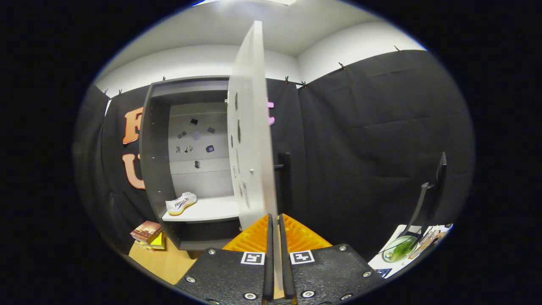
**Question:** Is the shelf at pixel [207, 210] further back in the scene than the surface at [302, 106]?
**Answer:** No

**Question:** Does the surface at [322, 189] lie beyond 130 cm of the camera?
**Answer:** No

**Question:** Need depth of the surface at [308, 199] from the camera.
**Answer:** Looks like 107.3 cm.

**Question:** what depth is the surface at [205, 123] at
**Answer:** It's 68.6 cm away.

